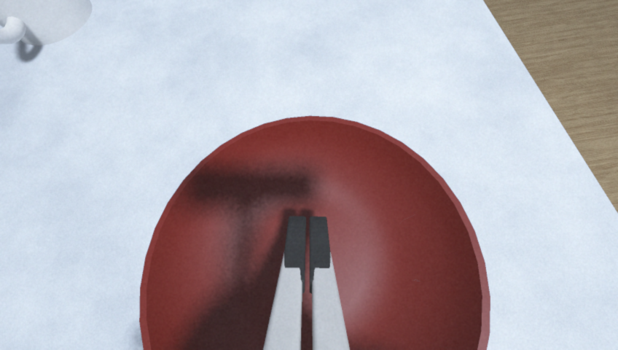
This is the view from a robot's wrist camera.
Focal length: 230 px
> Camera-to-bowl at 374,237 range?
5.0 inches
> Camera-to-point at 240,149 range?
5.0 inches
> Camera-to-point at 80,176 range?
6.2 inches
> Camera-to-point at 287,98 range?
6.7 inches
